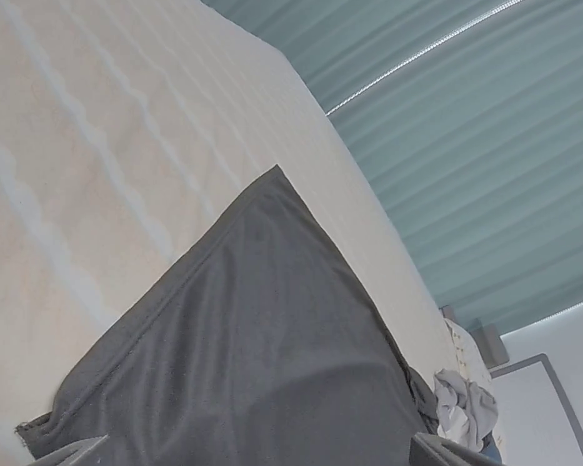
how far is the surface at (167, 370) from the surface at (198, 300) in real life
0.2 ft
Between the surface at (30, 52) and the surface at (399, 168), what's the distance?
A: 3.4 ft B: 2.1 ft C: 9.1 ft D: 5.6 ft
D
Is the surface at (198, 300) nearer to the point the photo was taken from than the surface at (492, 99)?
A: Yes B: No
A
From where this photo was taken, how far away is the surface at (30, 52)?
A: 1.3 ft B: 0.6 ft
B
Give the 3D distance separating the surface at (377, 158) and the surface at (341, 68).
A: 0.5 ft B: 1.1 ft C: 1.6 ft D: 0.7 ft
C
What's the depth of the surface at (341, 68) in this frame?
A: 10.7 ft B: 2.5 ft C: 5.2 ft
C
Are the camera and the surface at (167, 370) separated by more than 0.8 ft?
A: No B: Yes
A
Can you tell if the surface at (399, 168) is more than 8.3 ft away from the camera?
A: No B: Yes
A
